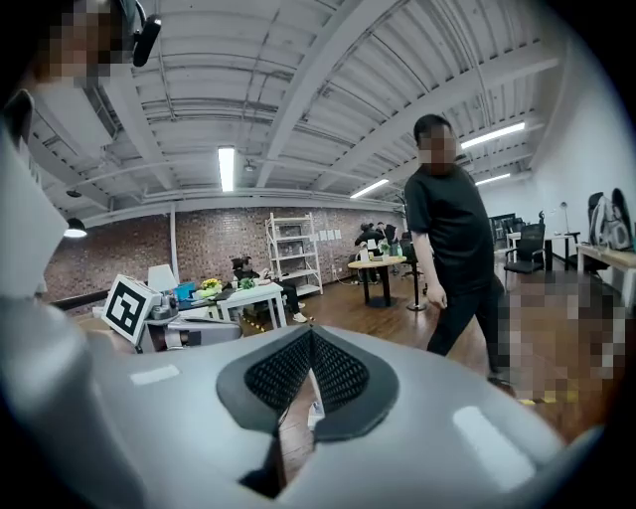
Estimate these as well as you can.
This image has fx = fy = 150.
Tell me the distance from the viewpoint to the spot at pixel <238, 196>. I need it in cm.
328.7 cm
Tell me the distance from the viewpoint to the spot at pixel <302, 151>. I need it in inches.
103.1 in
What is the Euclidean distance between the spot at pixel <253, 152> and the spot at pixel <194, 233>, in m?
2.137 m
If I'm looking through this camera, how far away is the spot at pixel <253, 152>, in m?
2.352 m
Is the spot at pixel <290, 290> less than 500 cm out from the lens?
Yes
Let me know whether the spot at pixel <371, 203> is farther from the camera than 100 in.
Yes
